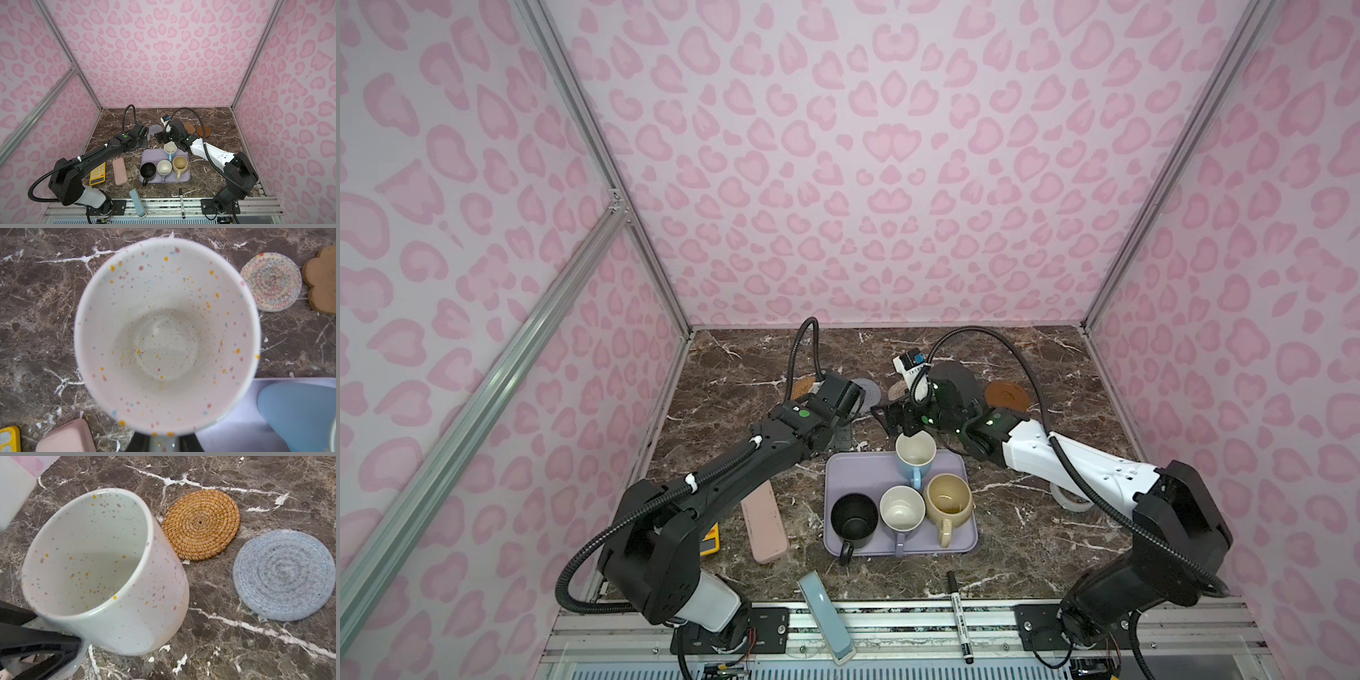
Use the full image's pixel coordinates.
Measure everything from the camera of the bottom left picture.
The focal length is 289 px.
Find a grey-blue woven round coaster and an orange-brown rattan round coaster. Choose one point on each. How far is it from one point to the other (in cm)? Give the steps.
Grey-blue woven round coaster: pixel (284, 574), depth ≈ 31.3 cm
Orange-brown rattan round coaster: pixel (202, 524), depth ≈ 37.6 cm
Difference across the image ≈ 10.7 cm
Depth difference = 37.6 − 31.3 = 6.3 cm
Straight-line distance = √(difference across the image² + depth difference²) = √(10.7² + 6.3²) = 12.4 cm
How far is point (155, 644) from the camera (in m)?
0.209
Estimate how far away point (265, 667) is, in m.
0.277
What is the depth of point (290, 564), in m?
0.317
